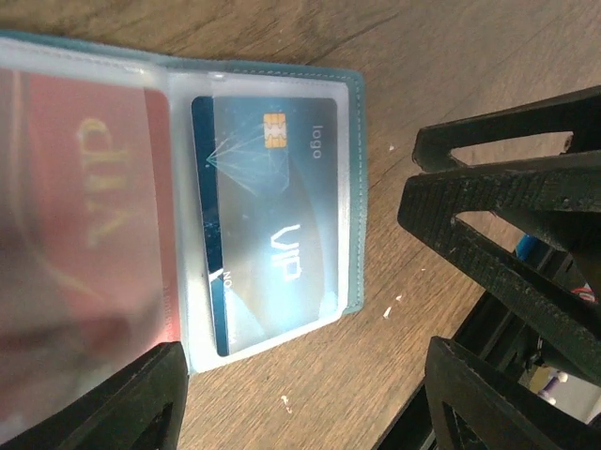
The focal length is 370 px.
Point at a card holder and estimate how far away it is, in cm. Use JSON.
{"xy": [184, 196], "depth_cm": 10.7}
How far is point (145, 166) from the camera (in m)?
0.098
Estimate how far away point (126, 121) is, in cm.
9.4
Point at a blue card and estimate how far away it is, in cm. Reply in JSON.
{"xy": [266, 149], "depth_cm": 11.9}
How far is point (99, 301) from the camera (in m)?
0.098
